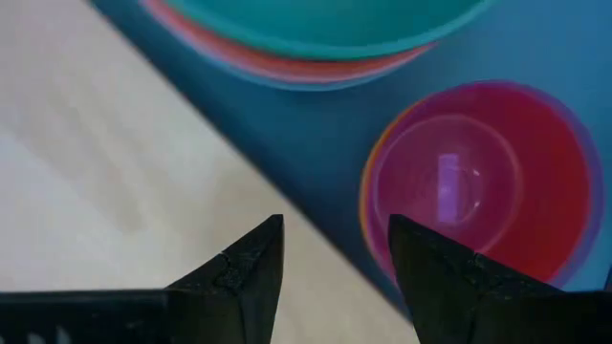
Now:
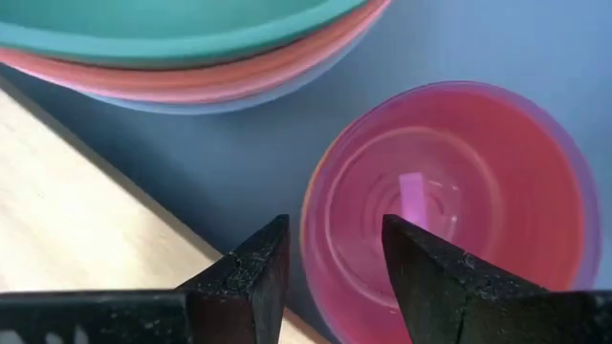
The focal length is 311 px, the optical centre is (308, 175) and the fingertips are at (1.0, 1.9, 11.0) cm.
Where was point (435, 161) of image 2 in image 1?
[469, 144]
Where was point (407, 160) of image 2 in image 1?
[446, 142]
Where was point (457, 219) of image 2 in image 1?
[482, 195]
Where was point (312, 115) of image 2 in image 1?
[371, 100]
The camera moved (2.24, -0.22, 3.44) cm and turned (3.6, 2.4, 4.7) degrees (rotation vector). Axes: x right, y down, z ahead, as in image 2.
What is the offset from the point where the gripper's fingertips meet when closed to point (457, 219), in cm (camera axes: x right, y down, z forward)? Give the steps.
Same point in image 1: (482, 195)
Lens distortion: small, but the parallax is too slight for a reliable depth
Depth by eye ≈ 15.1 cm
Right of the camera = (x - centre x) · depth / focal length = (457 - 308) · 15.1 / 311 = 7.2 cm
Down from the camera = (y - centre y) · depth / focal length = (219 - 175) · 15.1 / 311 = 2.1 cm
From the fingertips = (right, down, depth) - fingertips = (7.2, 2.1, 15.1) - (1.0, 1.9, 11.0) = (6.2, 0.2, 4.1) cm
Would the fingertips close on that exact spot? no
